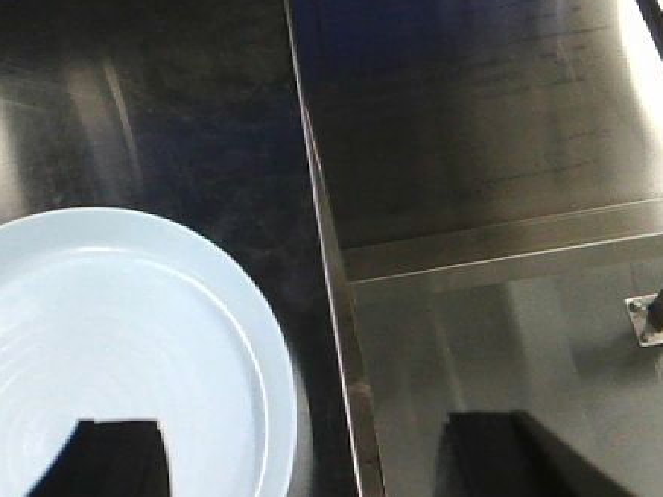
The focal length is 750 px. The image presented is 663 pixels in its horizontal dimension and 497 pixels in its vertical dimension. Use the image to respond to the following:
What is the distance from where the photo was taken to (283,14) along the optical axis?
382 millimetres

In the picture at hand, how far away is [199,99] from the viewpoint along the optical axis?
35.8 centimetres

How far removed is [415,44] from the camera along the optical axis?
91.7cm

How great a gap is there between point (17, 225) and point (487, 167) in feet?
1.932

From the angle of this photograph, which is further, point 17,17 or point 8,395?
point 17,17

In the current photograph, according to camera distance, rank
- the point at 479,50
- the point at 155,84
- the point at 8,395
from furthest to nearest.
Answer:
the point at 479,50 → the point at 155,84 → the point at 8,395

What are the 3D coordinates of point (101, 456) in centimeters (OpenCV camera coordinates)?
(-3.0, 2.7, 9.8)

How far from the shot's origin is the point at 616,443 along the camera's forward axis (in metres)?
1.045

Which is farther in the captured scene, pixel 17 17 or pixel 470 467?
pixel 17 17

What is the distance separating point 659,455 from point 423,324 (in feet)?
1.179

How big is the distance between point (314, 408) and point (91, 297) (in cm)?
10.5

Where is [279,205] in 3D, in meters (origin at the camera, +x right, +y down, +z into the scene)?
(-0.023, -0.018, 0.323)

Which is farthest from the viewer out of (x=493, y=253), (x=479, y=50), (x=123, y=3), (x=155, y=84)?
(x=479, y=50)

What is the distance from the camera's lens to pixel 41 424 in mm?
287

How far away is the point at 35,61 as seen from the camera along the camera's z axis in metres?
0.383

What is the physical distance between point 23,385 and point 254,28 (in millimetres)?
202

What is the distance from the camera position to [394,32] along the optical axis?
0.932m

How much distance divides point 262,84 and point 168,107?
0.046 metres

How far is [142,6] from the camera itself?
1.292 feet

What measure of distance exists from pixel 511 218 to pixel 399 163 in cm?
13.7

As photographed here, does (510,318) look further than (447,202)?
Yes

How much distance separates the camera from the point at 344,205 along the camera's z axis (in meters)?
0.815

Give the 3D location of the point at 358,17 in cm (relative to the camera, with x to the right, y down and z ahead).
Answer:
(3.2, -28.8, 95.5)
